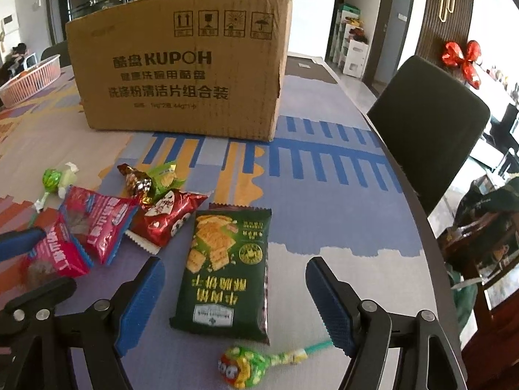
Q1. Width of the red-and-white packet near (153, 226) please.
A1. Roughly 0.025m.

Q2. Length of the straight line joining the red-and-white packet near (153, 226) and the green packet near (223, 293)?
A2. Roughly 0.063m.

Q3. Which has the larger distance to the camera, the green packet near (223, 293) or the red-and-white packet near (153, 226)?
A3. The red-and-white packet.

